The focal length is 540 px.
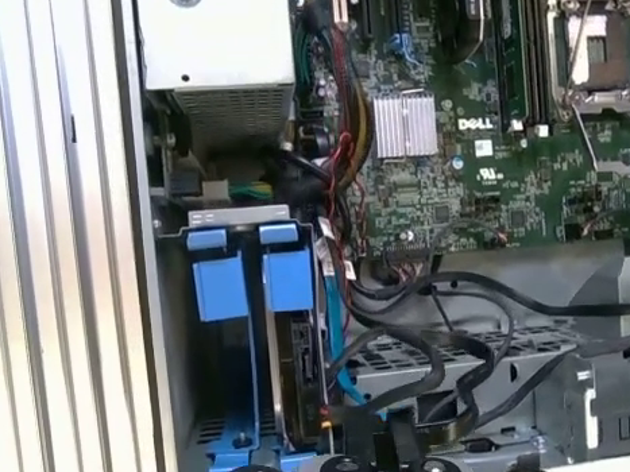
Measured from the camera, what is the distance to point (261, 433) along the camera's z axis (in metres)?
0.267

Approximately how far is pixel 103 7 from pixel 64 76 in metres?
0.056

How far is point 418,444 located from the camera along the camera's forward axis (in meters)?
0.131

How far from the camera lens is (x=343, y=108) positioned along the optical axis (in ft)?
1.031

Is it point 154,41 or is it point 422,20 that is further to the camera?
point 422,20

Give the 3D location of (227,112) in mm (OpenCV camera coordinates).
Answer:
(-43, -61, 269)

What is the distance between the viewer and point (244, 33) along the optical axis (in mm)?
230

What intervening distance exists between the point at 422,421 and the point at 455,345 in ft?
0.190

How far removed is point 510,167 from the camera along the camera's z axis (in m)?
0.395

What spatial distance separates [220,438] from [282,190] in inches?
5.61

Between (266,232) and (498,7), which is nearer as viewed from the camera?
(266,232)

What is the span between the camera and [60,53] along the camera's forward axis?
14.72 inches

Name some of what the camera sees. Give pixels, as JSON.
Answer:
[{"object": "black wires", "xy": [443, 370]}]

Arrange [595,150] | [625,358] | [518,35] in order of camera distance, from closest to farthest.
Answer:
[625,358], [518,35], [595,150]

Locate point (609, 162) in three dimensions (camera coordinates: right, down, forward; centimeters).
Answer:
(22.7, -5.7, 40.6)

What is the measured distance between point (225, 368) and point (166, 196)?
0.161 meters

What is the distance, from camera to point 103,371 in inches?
14.41

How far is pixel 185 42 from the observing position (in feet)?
0.745
